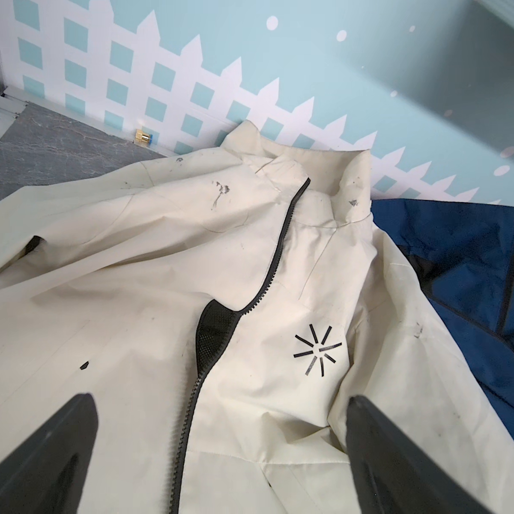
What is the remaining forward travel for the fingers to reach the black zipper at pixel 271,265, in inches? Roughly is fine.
around 7 inches
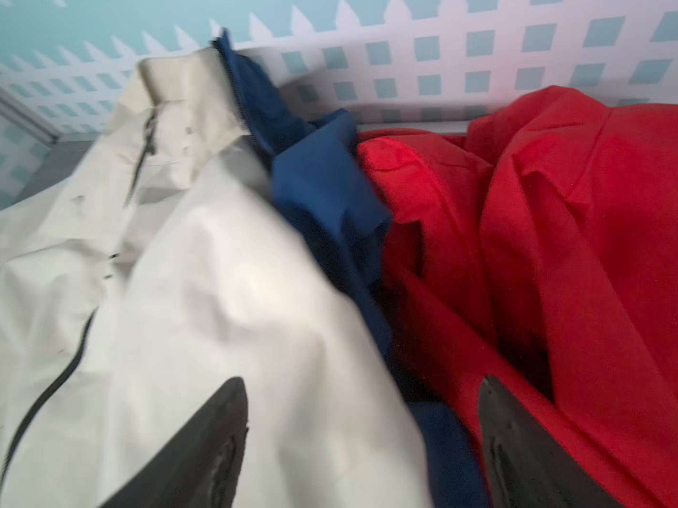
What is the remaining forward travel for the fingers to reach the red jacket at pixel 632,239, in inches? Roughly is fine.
around 3 inches
